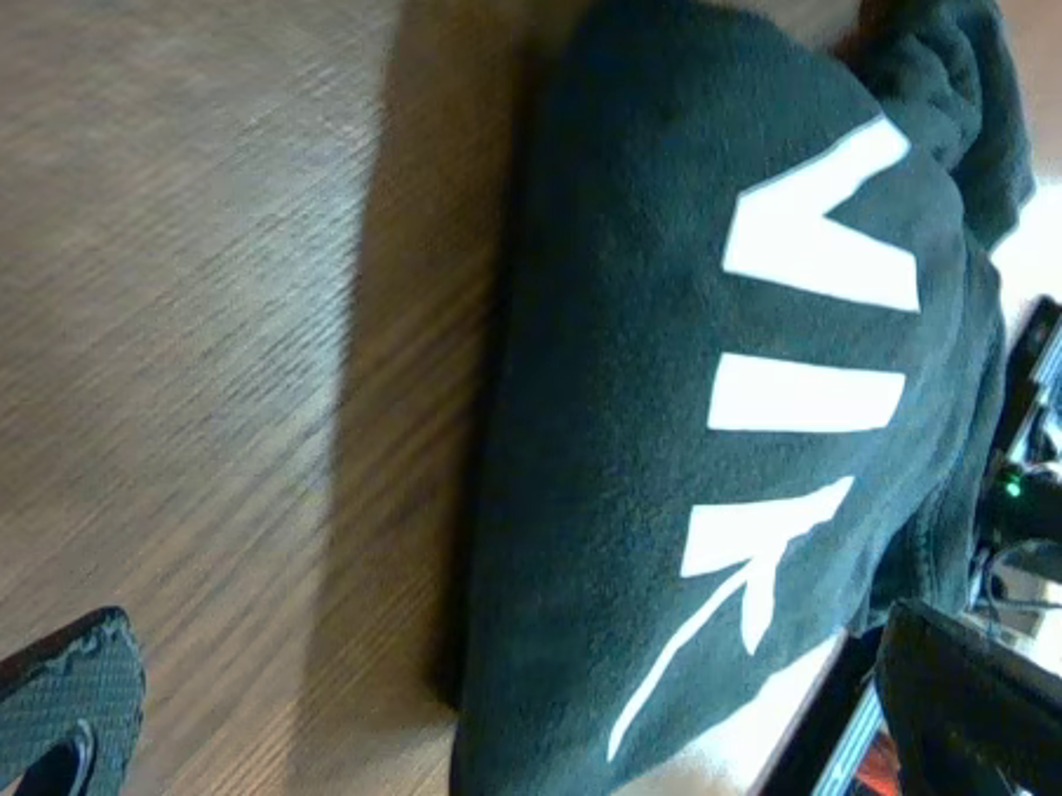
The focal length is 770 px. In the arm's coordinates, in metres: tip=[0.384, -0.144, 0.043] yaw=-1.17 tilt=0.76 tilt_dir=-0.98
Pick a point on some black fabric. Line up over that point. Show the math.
Black fabric: at (691, 104)
Spot straight below the gripper: (290, 488)
Offset right in the image ≈ 0.060 m
Offset up in the image ≈ 0.066 m
Image right, in the arm's axes = (cos(yaw), sin(yaw)) = (cos(-1.17), sin(-1.17)) = (0.390, -0.921)
Image up, in the arm's axes = (-sin(yaw), cos(yaw)) = (0.921, 0.390)
Move = offset right × image right + offset up × image up = 0.060 × (0.390, -0.921) + 0.066 × (0.921, 0.390) = (0.084, -0.030) m
Target = tip + move = (0.384, -0.144) + (0.084, -0.030) = (0.468, -0.174) m
Length of the move = √(0.084² + (-0.030)²) = 0.089 m
Lined up before the move (within 0.02 m)? 0.089 ≥ 0.02, so no
